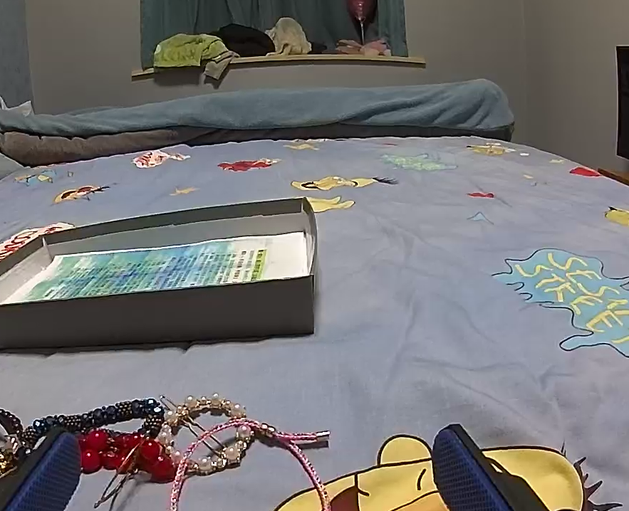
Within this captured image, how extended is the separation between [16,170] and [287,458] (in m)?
1.354

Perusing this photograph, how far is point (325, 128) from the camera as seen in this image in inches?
49.23

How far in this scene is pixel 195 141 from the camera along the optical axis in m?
1.244

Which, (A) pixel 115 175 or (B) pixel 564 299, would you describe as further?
(A) pixel 115 175

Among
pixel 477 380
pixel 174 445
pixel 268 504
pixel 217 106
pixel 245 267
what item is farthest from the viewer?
pixel 217 106

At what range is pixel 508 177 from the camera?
695 mm

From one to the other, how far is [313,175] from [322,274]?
43.2cm

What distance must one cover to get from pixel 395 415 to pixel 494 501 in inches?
4.14

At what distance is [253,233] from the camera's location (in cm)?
42.6

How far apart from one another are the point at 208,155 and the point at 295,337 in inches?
35.09

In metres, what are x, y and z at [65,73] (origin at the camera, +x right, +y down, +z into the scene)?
(-1.402, -1.132, 2.131)

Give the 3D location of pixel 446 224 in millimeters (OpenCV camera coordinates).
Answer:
(140, -35, 452)

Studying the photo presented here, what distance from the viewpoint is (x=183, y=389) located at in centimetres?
20.6

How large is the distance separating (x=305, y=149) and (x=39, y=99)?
2.070 m

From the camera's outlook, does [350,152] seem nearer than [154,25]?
Yes

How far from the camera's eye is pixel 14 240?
1.655ft

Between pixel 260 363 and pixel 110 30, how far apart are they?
8.385ft

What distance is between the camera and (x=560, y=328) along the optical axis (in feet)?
0.826

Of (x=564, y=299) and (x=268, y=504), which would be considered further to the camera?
(x=564, y=299)

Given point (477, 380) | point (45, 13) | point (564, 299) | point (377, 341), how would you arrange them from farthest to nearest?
point (45, 13)
point (564, 299)
point (377, 341)
point (477, 380)

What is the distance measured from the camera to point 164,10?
2189mm

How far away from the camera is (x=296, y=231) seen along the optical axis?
42.5 cm

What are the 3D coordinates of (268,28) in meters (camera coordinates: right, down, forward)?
(-0.252, -1.540, 2.662)
